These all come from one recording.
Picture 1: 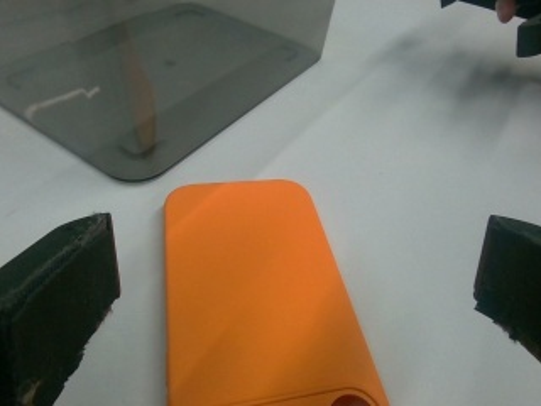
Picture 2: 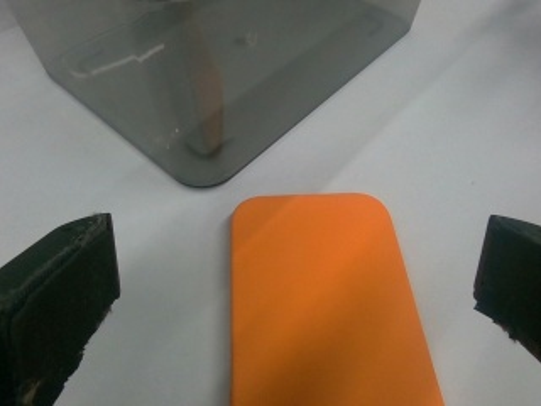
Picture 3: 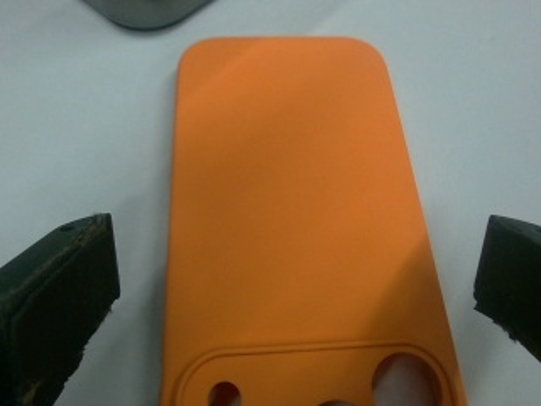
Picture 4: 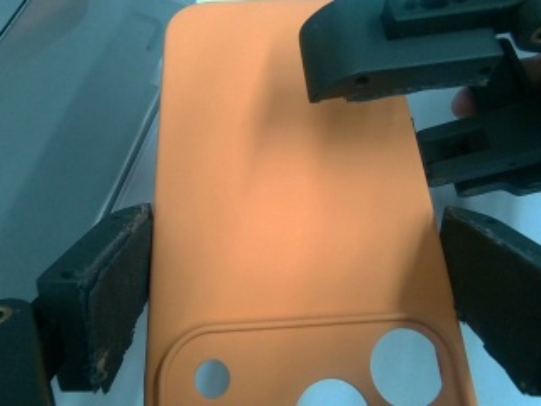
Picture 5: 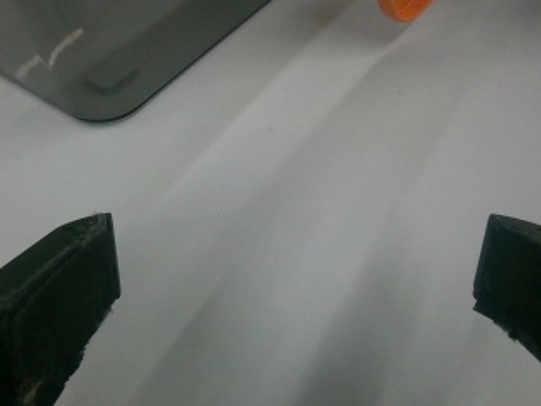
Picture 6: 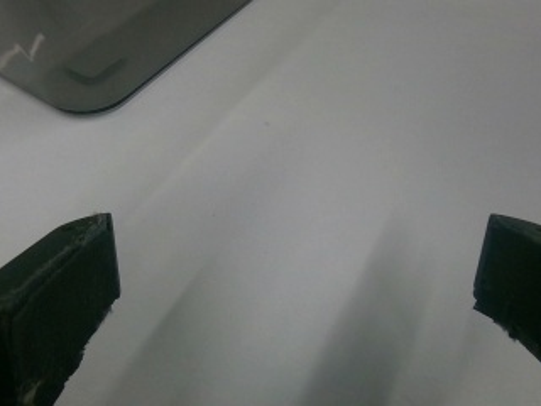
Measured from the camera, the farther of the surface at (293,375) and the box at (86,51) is the box at (86,51).
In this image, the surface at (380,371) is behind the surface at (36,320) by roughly 2 in.
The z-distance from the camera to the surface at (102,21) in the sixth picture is 8 in.
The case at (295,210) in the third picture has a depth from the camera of 4 in.
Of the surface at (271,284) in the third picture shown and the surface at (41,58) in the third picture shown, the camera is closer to the surface at (271,284) in the third picture shown.
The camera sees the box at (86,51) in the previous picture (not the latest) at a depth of 8 in.
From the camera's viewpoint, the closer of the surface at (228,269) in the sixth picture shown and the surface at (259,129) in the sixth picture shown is the surface at (228,269) in the sixth picture shown.
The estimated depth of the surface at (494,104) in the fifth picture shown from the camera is 8 in.
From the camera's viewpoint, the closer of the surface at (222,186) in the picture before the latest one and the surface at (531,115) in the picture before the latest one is the surface at (222,186) in the picture before the latest one.
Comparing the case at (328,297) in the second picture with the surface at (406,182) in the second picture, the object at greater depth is the surface at (406,182) in the second picture.
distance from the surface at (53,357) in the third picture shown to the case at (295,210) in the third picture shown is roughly 3 in
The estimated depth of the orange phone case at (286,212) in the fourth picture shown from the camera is 3 in.
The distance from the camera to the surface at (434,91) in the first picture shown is 12 in.
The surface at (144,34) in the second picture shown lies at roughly 5 in from the camera.
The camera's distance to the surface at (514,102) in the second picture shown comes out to 9 in.
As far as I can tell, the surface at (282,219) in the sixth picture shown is 6 in from the camera.
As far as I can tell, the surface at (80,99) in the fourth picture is 7 in from the camera.
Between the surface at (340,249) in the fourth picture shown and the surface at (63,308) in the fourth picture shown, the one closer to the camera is the surface at (63,308) in the fourth picture shown.
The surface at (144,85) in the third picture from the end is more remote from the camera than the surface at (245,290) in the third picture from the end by 4 in.
